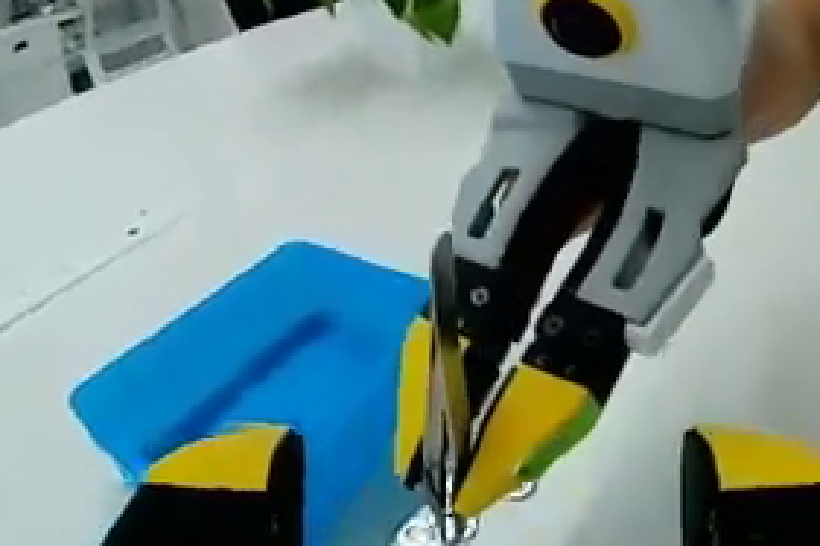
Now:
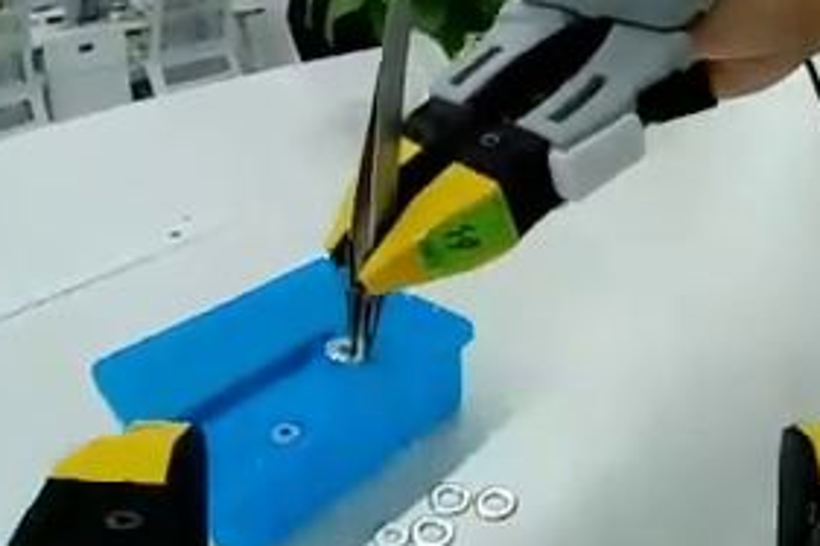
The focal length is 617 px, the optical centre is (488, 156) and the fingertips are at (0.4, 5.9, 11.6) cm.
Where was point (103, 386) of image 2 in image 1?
[83, 414]
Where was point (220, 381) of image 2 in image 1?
[205, 388]
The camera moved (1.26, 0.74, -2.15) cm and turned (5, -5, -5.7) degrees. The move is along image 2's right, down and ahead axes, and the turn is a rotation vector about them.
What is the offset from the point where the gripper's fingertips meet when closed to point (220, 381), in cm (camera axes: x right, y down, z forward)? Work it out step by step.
Match in image 1: (205, 388)
Lens distortion: large, but it has little effect on this depth
Corrected for the turn = (205, 388) rotated by (-5, 5, 5.7) degrees = (235, 414)
Disparity in y = 414 − 381 = 33 px
Pixels from centre = 414 − 156 = 258 px
Depth = (focal length × move down − pixels from centre × move ahead) ÷ disparity = (617 × 0.74 − 258 × (-2.15)) ÷ 33 = (456.58 − (-554.7)) ÷ 33 = 1011.28 ÷ 33 = 30.6 cm
Right of the camera ≈ -15.0 cm
Down from the camera ≈ 12.6 cm
From the fingertips = (right, down, depth) − fingertips = (-15.0, 12.6, 30.6) − (0.4, 5.9, 11.6) = (-15.4, 6.7, 19.0) cm
Between the fingers? no
